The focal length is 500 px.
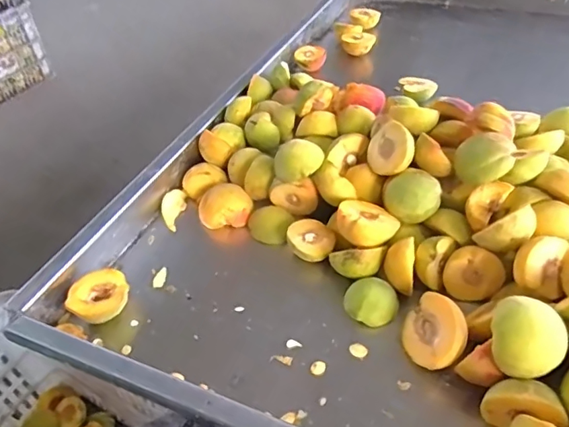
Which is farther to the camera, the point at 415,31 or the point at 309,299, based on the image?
the point at 415,31

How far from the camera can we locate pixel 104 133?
1.84m

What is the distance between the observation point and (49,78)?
1.91 m

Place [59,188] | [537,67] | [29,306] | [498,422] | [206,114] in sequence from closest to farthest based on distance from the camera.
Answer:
[498,422], [29,306], [206,114], [537,67], [59,188]

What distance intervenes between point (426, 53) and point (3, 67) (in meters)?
1.48

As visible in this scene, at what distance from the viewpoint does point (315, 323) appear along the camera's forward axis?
510mm

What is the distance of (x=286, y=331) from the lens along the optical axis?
505mm

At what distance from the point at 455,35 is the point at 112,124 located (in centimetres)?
132.9

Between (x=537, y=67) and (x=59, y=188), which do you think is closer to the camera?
(x=537, y=67)

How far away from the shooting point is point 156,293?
1.827ft

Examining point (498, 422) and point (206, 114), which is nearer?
point (498, 422)

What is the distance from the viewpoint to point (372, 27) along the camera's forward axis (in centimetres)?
104.4

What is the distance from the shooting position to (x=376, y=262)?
52.0cm

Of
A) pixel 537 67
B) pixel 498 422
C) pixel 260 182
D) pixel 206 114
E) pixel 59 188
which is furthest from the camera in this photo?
pixel 59 188

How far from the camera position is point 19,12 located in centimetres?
172.6

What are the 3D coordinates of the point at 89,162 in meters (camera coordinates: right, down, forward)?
(-0.682, -0.177, 1.742)

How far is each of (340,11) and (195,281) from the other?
797mm

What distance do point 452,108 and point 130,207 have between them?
407mm

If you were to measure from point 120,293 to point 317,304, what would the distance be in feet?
0.68

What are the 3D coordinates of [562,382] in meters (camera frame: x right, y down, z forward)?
(0.223, 0.135, 0.395)

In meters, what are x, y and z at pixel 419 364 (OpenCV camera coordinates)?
(0.123, 0.138, 0.452)

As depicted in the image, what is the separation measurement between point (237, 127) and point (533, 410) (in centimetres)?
49.9

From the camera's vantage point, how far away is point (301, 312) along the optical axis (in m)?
0.52
